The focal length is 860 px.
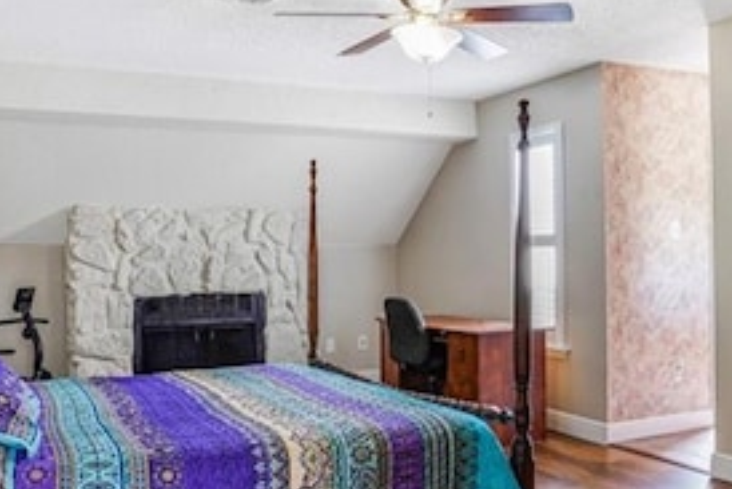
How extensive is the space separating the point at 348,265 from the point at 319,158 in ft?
4.17

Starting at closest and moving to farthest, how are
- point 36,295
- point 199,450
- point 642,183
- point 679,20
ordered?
point 199,450, point 679,20, point 642,183, point 36,295

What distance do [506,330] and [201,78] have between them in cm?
245

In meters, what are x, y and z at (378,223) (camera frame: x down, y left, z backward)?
(-0.17, -0.12, -7.09)

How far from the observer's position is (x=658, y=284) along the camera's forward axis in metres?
5.20

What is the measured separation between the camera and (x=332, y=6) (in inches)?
154

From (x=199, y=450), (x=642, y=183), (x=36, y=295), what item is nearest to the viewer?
(x=199, y=450)

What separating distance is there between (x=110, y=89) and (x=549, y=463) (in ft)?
11.0

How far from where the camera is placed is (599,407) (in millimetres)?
5053

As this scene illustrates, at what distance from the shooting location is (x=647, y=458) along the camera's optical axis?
4677 mm

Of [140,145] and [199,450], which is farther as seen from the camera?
[140,145]

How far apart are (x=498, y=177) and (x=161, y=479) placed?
4098 millimetres

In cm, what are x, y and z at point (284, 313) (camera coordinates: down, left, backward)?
(55, 62, -677)

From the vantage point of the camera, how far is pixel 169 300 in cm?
645

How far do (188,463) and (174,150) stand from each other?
3879 millimetres

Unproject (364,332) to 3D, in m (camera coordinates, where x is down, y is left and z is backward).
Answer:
(0.76, -0.01, -7.35)

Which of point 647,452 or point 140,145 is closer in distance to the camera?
point 647,452

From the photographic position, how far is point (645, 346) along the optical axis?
16.8ft

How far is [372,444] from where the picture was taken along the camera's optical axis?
2.56 metres

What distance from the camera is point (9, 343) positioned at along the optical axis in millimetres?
6290

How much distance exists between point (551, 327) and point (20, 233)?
375 centimetres

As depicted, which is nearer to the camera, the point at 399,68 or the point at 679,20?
the point at 679,20

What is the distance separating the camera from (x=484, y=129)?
6.15m
